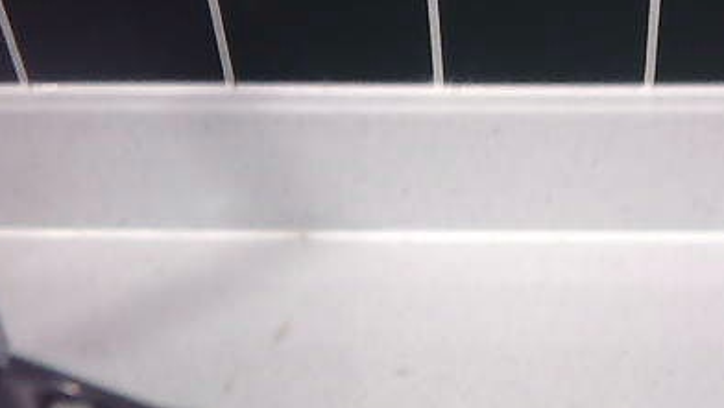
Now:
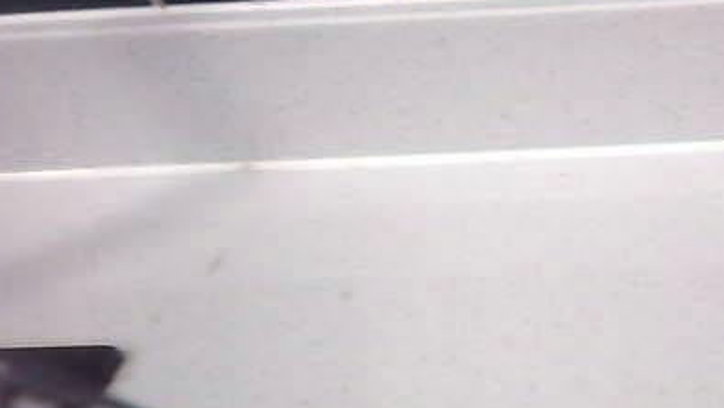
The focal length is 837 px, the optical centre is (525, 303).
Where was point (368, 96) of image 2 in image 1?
[422, 177]
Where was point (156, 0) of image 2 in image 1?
[229, 81]
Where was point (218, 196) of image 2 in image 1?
[277, 263]
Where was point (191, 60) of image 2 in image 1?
[260, 137]
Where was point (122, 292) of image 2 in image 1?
[192, 357]
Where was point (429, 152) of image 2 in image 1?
[474, 229]
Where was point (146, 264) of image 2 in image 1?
[213, 330]
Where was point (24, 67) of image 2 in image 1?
[103, 135]
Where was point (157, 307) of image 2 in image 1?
[226, 374]
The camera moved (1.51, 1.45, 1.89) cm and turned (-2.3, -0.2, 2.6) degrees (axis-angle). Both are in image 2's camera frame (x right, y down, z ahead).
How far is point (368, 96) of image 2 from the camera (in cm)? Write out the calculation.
Same point in image 1: (422, 177)
Lens distortion: small
Corrected for the turn = (422, 177) rotated by (2.3, 0.2, -2.6) degrees = (418, 147)
Parallax in y = 147 - 96 = 51 px
Pixels from centre = 147 - 303 = -156 px
Depth = (focal length * move down - pixels from centre * move ahead) / parallax = (837 * 1.45 - (-156) * 1.89) / 51 = (1213.65 - (-294.84)) / 51 = 1508.49 / 51 = 29.6 cm
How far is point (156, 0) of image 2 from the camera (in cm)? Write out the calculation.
Same point in image 1: (229, 81)
Lens distortion: small
Corrected for the turn = (229, 81) rotated by (2.3, 0.2, -2.6) degrees = (218, 59)
Parallax in x = 218 - 156 = 62 px
Pixels from centre = 218 - 525 = -307 px
Depth = (focal length * move right - pixels from centre * move ahead) / parallax = (837 * 1.51 - (-307) * 1.89) / 62 = (1263.87 - (-580.23)) / 62 = 1844.1 / 62 = 29.7 cm
